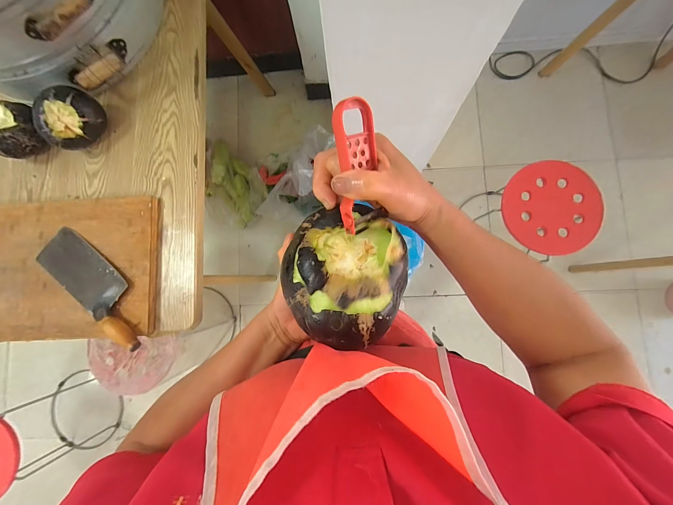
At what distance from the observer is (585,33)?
1.18 meters

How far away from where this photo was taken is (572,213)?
2.941 feet

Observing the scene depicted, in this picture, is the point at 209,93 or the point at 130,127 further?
the point at 209,93

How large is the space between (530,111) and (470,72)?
1.09 m

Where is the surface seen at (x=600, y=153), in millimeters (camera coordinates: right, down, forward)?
(1257, -471, 1350)

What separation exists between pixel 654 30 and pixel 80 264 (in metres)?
2.43

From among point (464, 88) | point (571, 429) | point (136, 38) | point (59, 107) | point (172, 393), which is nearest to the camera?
point (571, 429)

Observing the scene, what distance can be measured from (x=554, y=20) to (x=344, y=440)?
180.2 cm

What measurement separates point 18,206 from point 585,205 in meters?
1.58

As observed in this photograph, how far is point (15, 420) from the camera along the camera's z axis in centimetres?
114.6

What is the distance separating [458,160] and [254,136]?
1.03m

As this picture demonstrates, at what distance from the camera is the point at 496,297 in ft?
0.90

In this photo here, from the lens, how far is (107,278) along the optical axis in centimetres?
62.9

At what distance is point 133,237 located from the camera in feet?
2.15

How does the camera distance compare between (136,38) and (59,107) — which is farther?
(136,38)

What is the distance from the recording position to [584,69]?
1393 millimetres

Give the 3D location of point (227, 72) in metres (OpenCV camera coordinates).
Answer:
(-0.541, -0.892, 1.402)

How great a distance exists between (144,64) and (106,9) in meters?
0.13

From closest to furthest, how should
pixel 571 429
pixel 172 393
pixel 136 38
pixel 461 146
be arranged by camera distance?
pixel 571 429 → pixel 172 393 → pixel 136 38 → pixel 461 146

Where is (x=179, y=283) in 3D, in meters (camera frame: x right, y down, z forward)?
(-0.364, 0.073, 0.656)

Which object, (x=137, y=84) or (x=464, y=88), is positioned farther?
(x=137, y=84)

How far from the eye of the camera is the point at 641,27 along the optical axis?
1.34 meters

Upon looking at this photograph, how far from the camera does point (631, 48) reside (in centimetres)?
133.5
